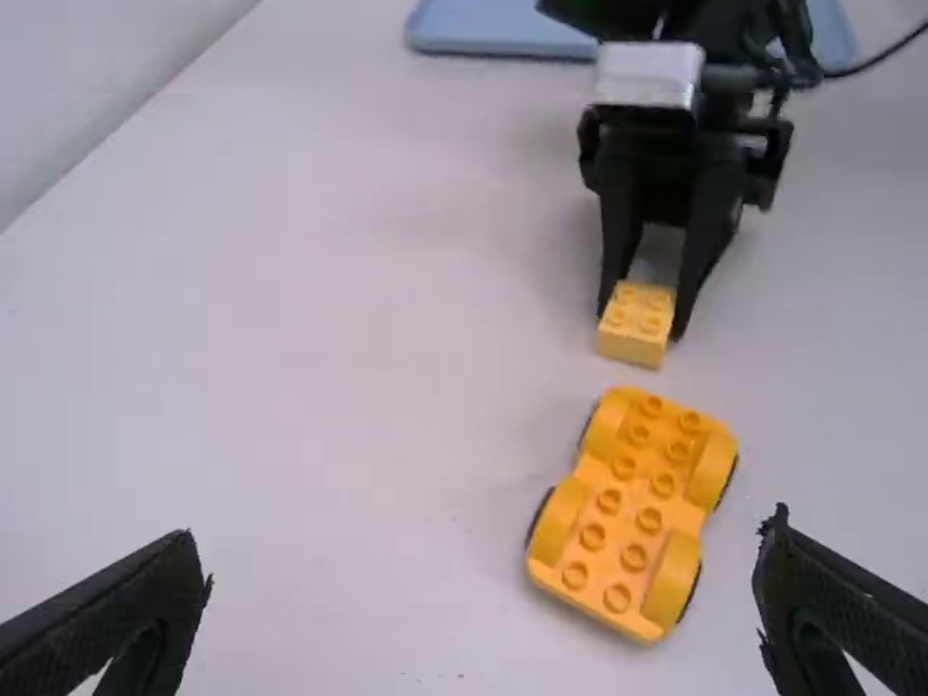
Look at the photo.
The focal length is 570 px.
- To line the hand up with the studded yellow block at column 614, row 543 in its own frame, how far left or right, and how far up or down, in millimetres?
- It's 50 mm right and 81 mm down.
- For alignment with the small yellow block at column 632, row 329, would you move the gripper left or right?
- Confirmed: right.
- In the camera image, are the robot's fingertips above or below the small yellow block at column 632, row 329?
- The robot's fingertips appear below the small yellow block at column 632, row 329 in the camera image.
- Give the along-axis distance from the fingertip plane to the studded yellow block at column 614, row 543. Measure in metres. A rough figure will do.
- 0.08 m along the approach axis.
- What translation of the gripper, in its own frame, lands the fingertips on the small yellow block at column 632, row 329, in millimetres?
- The gripper should go 75 mm right, 37 mm down and 180 mm forward.
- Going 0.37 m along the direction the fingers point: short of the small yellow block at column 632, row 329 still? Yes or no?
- No.
